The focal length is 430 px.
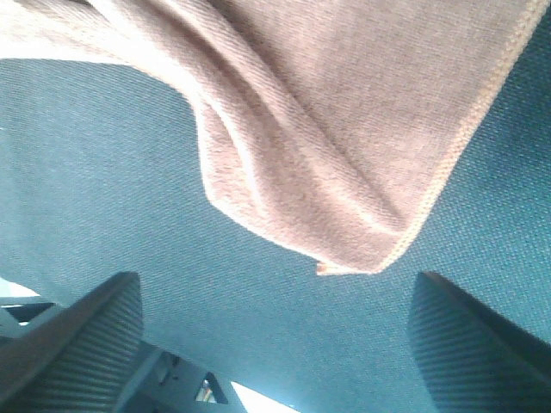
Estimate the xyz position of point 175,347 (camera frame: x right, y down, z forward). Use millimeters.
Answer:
(-71, 111, 308)

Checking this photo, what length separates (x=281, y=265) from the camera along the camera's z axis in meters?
0.240

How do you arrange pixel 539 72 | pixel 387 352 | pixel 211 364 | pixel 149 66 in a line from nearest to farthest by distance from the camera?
pixel 539 72, pixel 149 66, pixel 387 352, pixel 211 364

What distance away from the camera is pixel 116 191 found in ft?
0.795

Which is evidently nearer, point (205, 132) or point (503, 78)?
point (503, 78)

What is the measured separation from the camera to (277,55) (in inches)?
6.96

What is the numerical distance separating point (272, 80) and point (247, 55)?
14mm

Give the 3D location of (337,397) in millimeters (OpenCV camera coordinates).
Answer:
(41, 136, 288)

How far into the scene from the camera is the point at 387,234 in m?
0.207

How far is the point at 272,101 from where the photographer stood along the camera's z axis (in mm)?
179

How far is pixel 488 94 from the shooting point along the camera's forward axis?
0.164 m

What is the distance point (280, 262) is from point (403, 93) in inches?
4.49

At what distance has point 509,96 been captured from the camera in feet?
0.540

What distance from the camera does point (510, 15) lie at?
0.149 m

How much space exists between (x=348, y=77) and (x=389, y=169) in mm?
45

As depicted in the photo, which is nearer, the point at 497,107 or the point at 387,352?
the point at 497,107

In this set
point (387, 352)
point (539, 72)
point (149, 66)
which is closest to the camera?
point (539, 72)

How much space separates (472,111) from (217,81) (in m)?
0.102

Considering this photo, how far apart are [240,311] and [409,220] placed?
4.92 inches

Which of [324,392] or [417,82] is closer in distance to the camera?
[417,82]

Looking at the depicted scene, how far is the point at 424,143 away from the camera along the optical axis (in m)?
0.180

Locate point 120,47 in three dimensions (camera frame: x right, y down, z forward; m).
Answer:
(-0.068, -0.063, 0.191)
